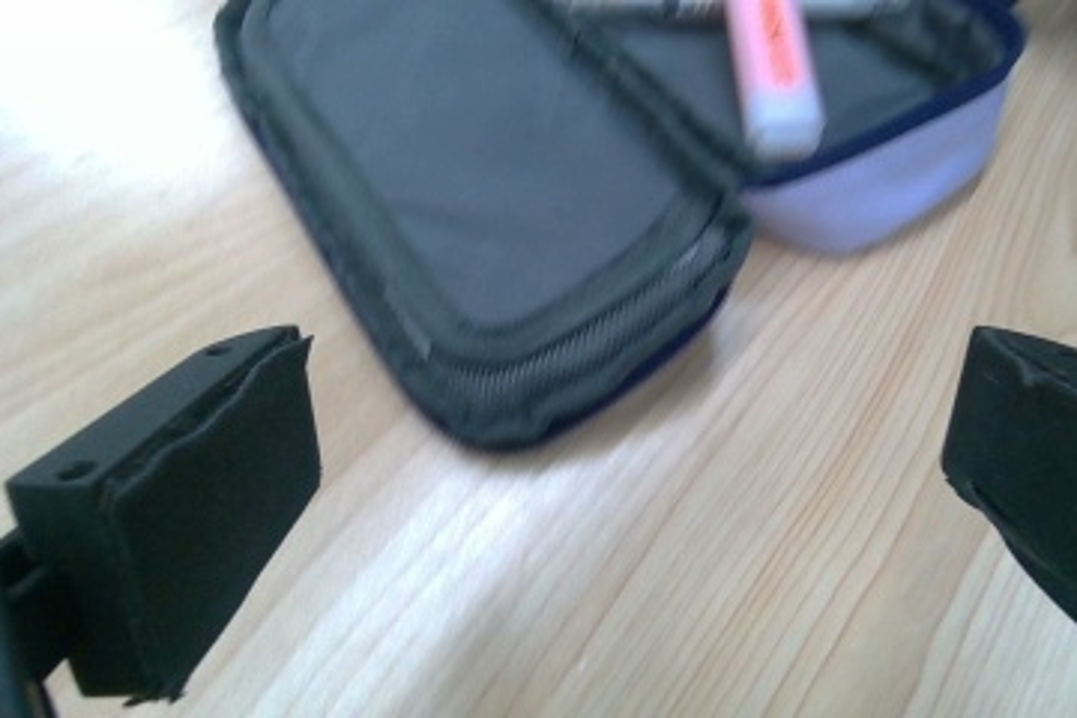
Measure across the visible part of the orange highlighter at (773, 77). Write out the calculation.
Physical size ≈ 2.5 cm
Opposite edges: (739, 83), (813, 71)
Apparent size = √((813 − 739)² + (83 − 71)²) = 75 px
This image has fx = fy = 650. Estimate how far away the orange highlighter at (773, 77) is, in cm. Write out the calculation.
Depth = focal length × physical size ÷ apparent size = 650 × 2.5 ÷ 75 = 21.7 cm
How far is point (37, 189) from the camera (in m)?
0.218
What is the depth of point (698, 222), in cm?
17.5
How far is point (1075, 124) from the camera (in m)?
0.247
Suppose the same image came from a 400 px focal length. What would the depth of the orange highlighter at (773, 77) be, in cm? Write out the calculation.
Depth = focal length × physical size ÷ apparent size = 400 × 2.5 ÷ 75 = 13.3 cm
